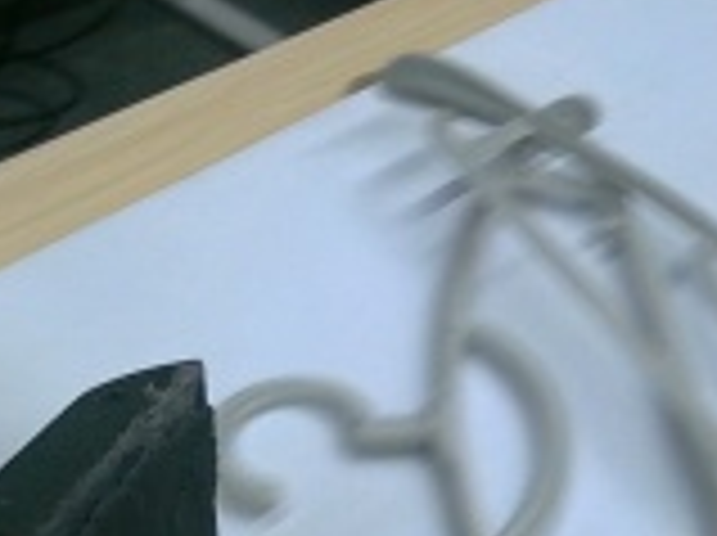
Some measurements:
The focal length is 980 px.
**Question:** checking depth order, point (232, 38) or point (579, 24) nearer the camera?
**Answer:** point (579, 24)

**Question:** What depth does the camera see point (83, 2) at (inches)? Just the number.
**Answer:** 82.7

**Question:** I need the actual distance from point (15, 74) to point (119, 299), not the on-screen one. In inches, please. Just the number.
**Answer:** 62.7

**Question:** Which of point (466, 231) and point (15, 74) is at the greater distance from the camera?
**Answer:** point (15, 74)

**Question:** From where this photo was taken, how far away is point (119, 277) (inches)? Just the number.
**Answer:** 17.5

